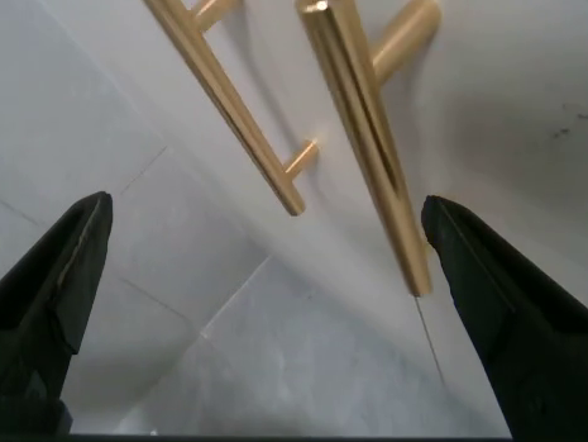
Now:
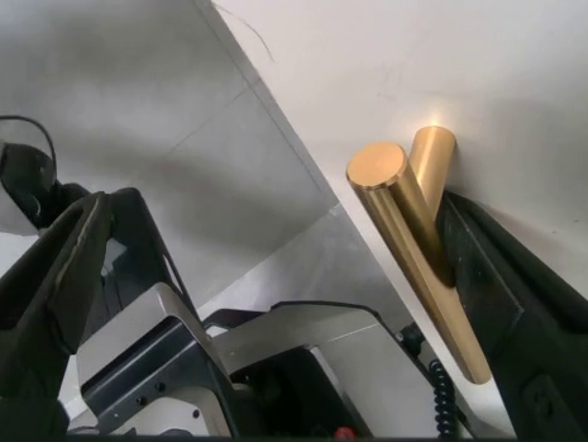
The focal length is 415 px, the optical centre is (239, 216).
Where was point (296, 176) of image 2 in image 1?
[149, 319]
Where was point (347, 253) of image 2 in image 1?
[221, 384]
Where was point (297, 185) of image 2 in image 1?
[153, 326]
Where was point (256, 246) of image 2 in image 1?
[124, 395]
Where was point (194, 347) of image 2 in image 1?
out of view
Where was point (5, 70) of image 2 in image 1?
out of view
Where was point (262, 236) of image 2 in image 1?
[128, 384]
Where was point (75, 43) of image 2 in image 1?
out of view
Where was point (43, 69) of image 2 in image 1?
out of view
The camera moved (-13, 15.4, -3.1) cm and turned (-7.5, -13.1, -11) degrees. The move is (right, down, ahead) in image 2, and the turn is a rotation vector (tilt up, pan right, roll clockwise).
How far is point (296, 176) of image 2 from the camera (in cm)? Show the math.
In image 1: (149, 319)
Lens distortion: small
Corrected for the turn = (149, 319) rotated by (7.5, 13.1, 11) degrees = (234, 252)
Shift in y = 252 − 176 = 76 px
Pixels from centre = 252 − 216 = 36 px
Depth = (focal length × move down − pixels from centre × move ahead) ÷ shift = (415 × 15.4 − 36 × (-3.1)) ÷ 76 = (6391 − (-111.6)) ÷ 76 = 6502.6 ÷ 76 = 85.6 cm
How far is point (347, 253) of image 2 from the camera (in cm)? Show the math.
In image 1: (221, 384)
Lens distortion: small
Corrected for the turn = (221, 384) rotated by (7.5, 13.1, 11) degrees = (289, 328)
Shift in y = 328 − 253 = 75 px
Pixels from centre = 328 − 216 = 112 px
Depth = (focal length × move down − pixels from centre × move ahead) ÷ shift = (415 × 15.4 − 112 × (-3.1)) ÷ 75 = (6391 − (-347.2)) ÷ 75 = 6738.2 ÷ 75 = 89.8 cm
